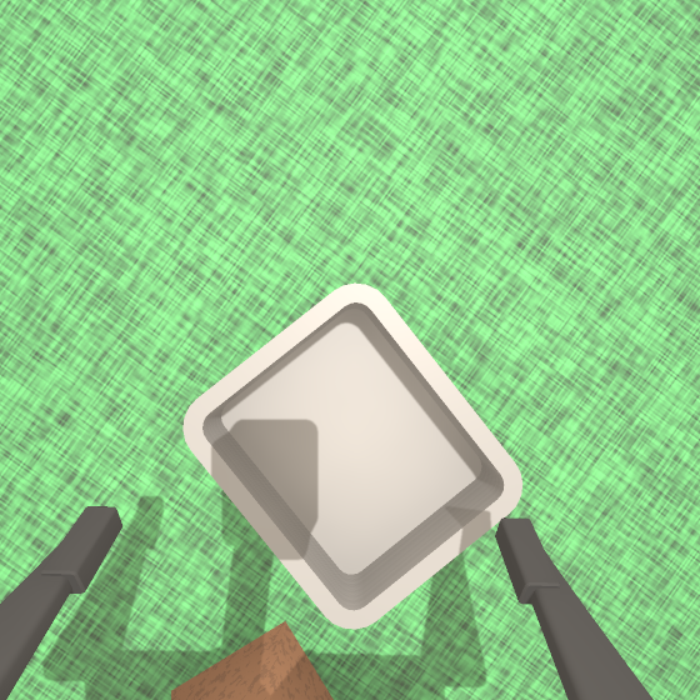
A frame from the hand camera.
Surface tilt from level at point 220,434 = 90 deg
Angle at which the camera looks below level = 88 deg
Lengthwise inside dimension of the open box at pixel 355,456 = 0.085 m
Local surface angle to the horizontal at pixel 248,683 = 90 deg
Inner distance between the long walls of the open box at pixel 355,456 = 0.071 m
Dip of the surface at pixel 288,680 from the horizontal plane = 90 deg
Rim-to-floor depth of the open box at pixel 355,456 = 0.021 m
